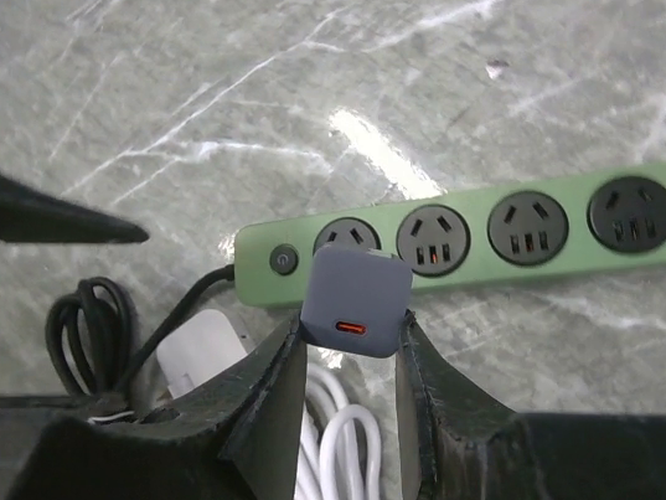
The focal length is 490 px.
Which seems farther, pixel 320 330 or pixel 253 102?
pixel 253 102

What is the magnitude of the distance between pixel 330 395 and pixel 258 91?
0.877 ft

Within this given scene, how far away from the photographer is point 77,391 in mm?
309

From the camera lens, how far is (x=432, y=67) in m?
0.28

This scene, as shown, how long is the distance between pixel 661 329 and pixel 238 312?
0.755ft

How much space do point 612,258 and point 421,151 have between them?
0.12 m

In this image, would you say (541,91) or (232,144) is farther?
(232,144)

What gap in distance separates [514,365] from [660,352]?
6.8cm

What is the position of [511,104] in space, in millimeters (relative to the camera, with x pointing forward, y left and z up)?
(264, -98, 80)

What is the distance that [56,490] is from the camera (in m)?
0.03

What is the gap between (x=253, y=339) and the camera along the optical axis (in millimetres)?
296

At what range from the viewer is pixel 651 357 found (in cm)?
22.1

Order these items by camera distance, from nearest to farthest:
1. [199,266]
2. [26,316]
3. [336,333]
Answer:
[336,333]
[199,266]
[26,316]

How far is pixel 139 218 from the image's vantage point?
34.1 cm

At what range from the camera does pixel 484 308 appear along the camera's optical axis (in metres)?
0.25

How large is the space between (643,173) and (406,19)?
16.4 cm

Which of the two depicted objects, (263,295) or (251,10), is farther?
(251,10)

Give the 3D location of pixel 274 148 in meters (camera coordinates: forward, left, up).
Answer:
(0.312, 0.036, 0.064)

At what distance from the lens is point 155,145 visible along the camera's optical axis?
34.5 cm

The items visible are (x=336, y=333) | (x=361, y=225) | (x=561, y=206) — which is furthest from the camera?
(x=361, y=225)

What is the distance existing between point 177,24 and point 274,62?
88mm

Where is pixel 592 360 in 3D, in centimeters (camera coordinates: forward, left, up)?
(23.0, -12.8, -5.5)

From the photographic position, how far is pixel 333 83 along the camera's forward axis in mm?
305
